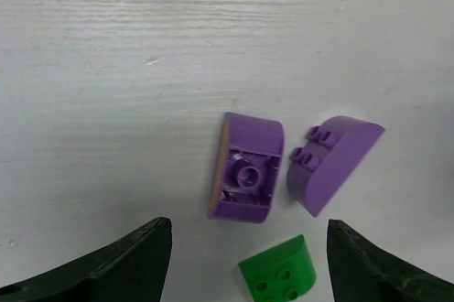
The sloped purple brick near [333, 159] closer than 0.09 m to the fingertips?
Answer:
Yep.
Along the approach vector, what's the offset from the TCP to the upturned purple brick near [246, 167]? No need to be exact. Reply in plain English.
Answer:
Depth-wise, along the approach, the upturned purple brick near [246, 167] lies in front of the fingers by 5 cm.
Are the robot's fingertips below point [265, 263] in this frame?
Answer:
Nope.
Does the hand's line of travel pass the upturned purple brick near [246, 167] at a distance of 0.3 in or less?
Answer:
Nope.
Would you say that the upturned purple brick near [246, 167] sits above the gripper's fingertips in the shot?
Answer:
Yep.
